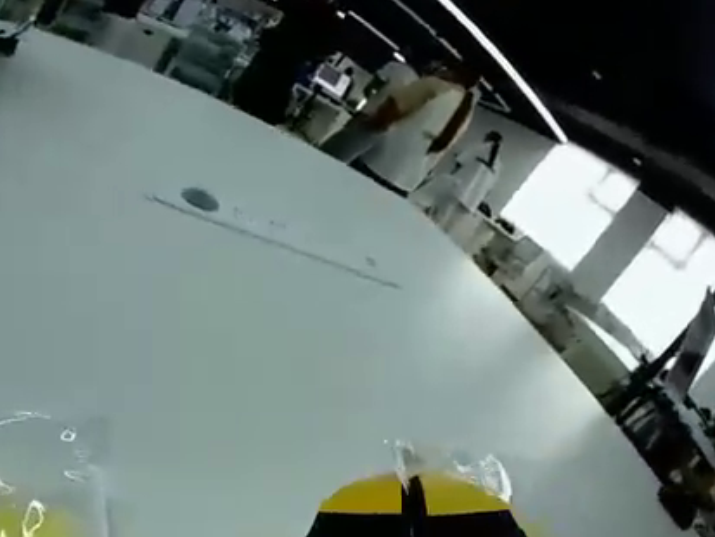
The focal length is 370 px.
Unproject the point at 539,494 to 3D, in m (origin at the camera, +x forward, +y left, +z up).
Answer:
(0.231, -0.144, -0.185)

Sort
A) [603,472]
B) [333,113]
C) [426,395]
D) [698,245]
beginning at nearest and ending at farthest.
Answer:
[426,395], [603,472], [698,245], [333,113]

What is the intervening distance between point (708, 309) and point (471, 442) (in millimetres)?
765

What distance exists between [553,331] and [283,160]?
462.9cm

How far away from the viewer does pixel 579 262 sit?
4.47m

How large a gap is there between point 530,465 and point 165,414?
29.1 cm

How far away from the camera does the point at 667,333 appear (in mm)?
3203

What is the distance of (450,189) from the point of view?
328.7cm

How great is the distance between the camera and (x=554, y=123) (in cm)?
471.2

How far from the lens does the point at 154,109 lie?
0.47 metres

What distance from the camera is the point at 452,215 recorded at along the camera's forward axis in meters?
3.43

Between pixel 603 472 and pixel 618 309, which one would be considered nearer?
pixel 603 472

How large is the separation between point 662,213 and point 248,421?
552.2 centimetres

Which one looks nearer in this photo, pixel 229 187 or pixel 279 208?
pixel 229 187

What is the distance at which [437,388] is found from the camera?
0.964ft

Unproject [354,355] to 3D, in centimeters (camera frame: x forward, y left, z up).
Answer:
(26.9, 0.3, -6.5)

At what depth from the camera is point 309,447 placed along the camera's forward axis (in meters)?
0.17

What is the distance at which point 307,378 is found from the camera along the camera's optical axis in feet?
0.72

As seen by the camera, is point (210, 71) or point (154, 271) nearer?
point (154, 271)

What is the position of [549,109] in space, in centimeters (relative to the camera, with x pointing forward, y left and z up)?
(453.2, -273.4, 243.1)

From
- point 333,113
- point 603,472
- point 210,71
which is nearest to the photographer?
point 603,472

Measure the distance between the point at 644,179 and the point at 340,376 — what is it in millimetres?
5719

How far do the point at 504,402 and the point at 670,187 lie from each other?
5248mm
